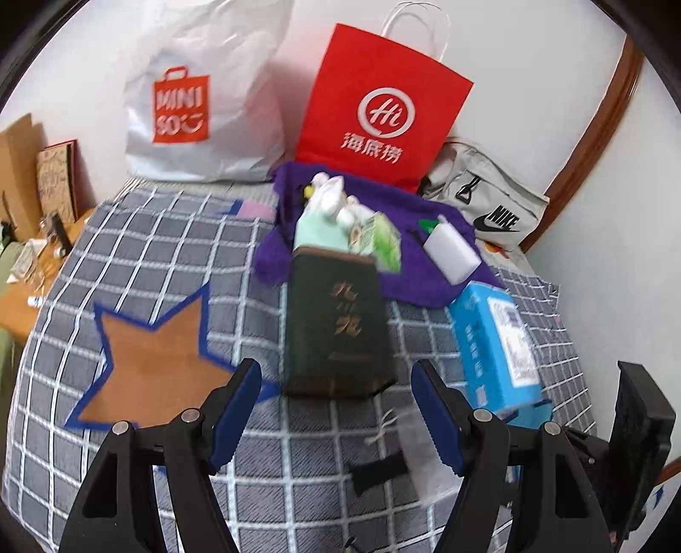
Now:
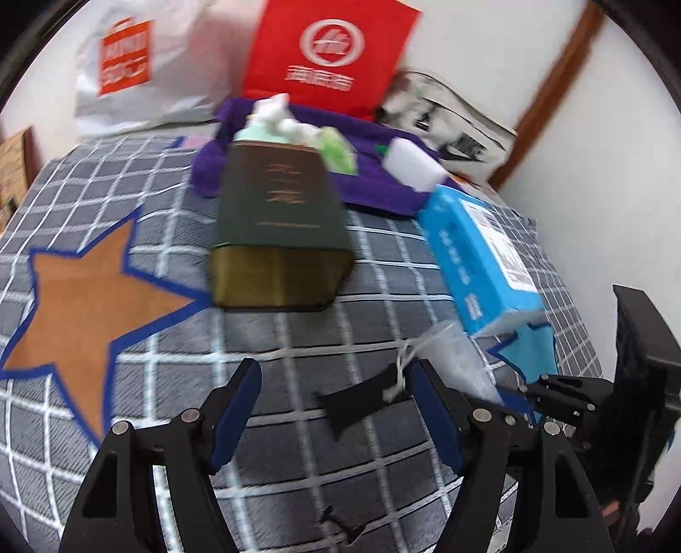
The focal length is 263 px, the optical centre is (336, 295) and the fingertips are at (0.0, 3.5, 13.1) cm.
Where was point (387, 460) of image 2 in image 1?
[396, 509]
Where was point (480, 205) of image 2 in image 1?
[505, 299]
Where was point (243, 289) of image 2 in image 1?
[305, 382]
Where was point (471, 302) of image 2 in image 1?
[481, 393]
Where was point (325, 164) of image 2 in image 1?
[376, 266]
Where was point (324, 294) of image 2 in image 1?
[368, 391]
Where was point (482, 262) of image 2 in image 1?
[495, 363]
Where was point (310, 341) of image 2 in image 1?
[353, 424]
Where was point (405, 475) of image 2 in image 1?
[407, 520]
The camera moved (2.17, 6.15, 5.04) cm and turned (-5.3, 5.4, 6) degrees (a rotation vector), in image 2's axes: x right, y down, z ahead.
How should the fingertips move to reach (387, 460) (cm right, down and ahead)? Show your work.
Match in image 1: (396, 509)
Lens distortion: too large to triangulate
Depth ≈ 13.7 cm
Right of the camera ≈ 3.2 cm
Down from the camera ≈ 10.3 cm
From the fingertips = (right, down, depth) - fingertips = (3.2, 10.3, 13.7) - (0.0, 3.5, 13.1) = (3.2, 6.8, 0.6) cm
Would the fingertips close on that exact spot? no
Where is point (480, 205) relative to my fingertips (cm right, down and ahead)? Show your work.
Match in image 1: (505, 299)
Lens distortion: too large to triangulate
Depth ≈ 26.3 cm
Right of the camera ≈ 17.1 cm
Down from the camera ≈ -10.6 cm
From the fingertips = (right, down, depth) - fingertips = (17.1, -10.6, 26.3) - (0.0, 3.5, 13.1) = (17.1, -14.1, 13.2) cm
Would the fingertips close on that exact spot? no
